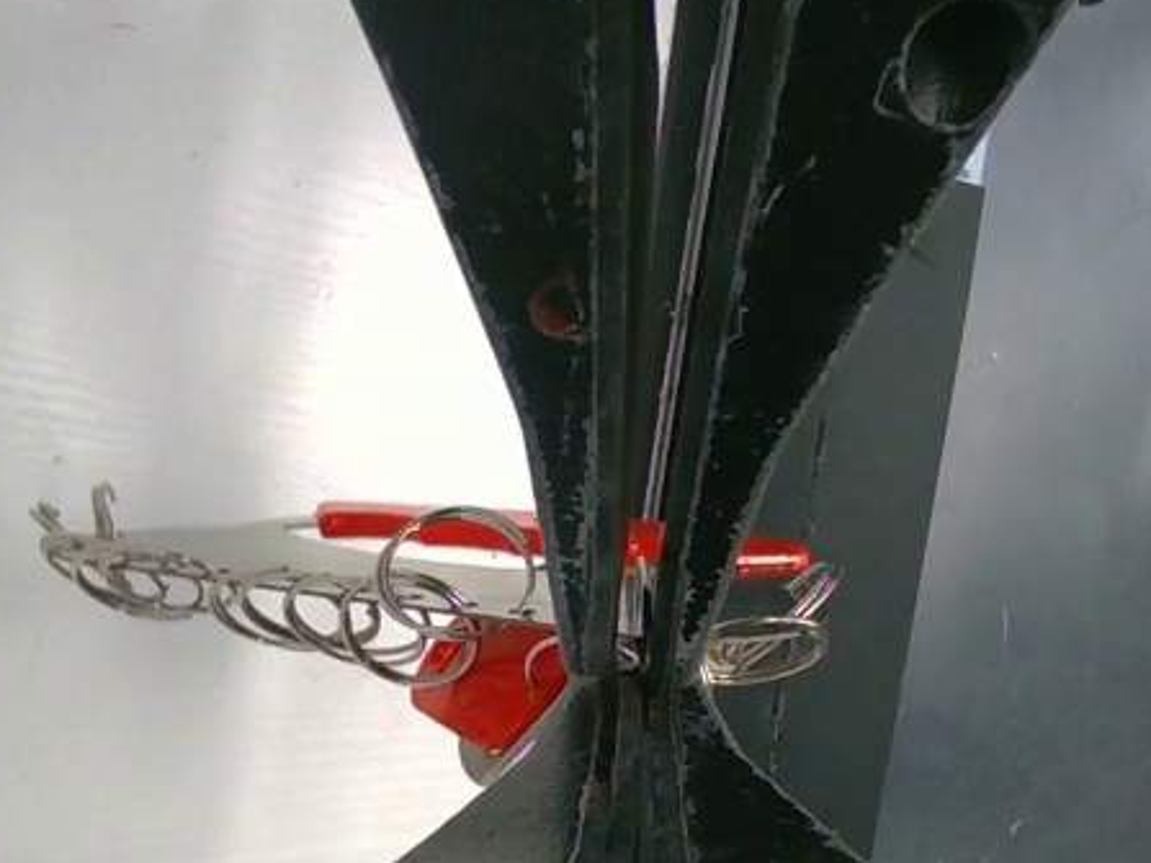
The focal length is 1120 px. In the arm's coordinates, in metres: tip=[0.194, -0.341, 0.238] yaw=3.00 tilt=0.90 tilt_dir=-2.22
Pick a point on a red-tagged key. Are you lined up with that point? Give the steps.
Red-tagged key: at (495, 689)
Spot straight below the gripper: (274, 534)
Gap right in the image ≈ -0.012 m, ignoring height (the point only appears right of the landing spot because of the viewpoint)
Gap up in the image ≈ -0.004 m
Image right, in the arm's axes = (cos(yaw), sin(yaw)) = (cos(3.00), sin(3.00)) = (-0.990, 0.141)
Image up, in the arm's axes = (-sin(yaw), cos(yaw)) = (-0.141, -0.990)
Move = gap right × image right + gap up × image up = -0.012 × (-0.990, 0.141) + (-0.004) × (-0.141, -0.990) = (0.012, 0.002) m
Target = tip + move = (0.194, -0.341) + (0.012, 0.002) = (0.206, -0.339) m
Length of the move = √(0.012² + 0.002²) = 0.012 m
Lined up (within 0.02 m)? 0.012 < 0.02, so yes
